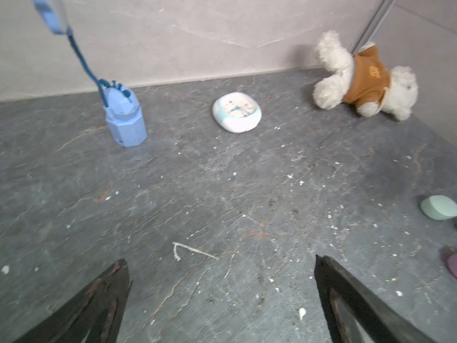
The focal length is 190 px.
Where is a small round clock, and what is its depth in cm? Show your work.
Location: (235, 110)
Endpoints: (221, 96), (252, 128)
Span in the image = sqrt((252 - 221)^2 + (128 - 96)^2) = 45 px
Physical span: about 9.8 cm
Depth = focal length * physical span / span in the image = 190 * 9.8 / 45 = 41.4 cm
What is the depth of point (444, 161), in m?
0.478
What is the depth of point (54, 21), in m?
0.157
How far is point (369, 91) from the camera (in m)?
0.508
